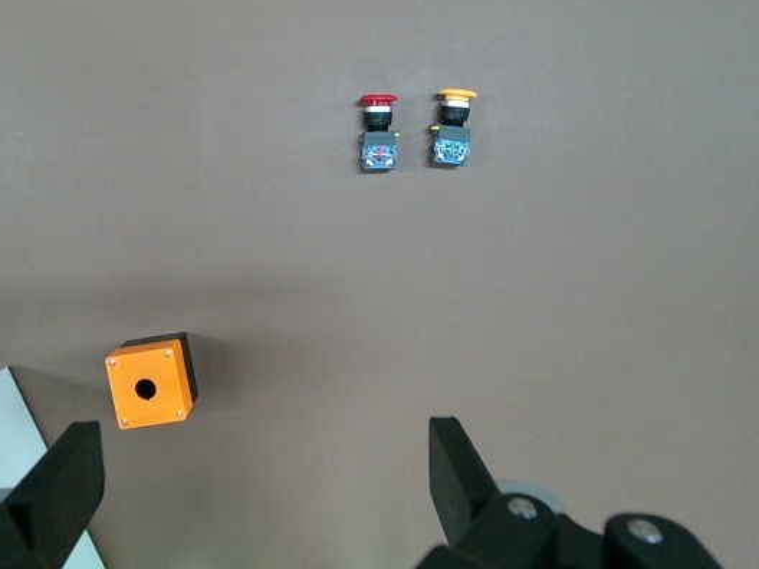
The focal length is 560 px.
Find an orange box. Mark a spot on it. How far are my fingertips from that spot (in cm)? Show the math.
Where the fingertips would meet: pixel (265, 428), depth: about 16.4 cm
Orange box: pixel (150, 371), depth: about 56.5 cm
Forward = object depth - fingertip depth = 56.5 - 16.4 = 40.1 cm
Right of the fingertips: about -14.4 cm
Down from the fingertips: about 8.8 cm
Straight-line distance = sqrt(forward^2 + right^2 + down^2) = sqrt(40.1^2 + (-14.4)^2 + 8.8^2) = 43.5 cm
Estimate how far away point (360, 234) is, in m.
0.611
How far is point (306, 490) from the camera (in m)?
0.639
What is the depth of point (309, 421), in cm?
63.2
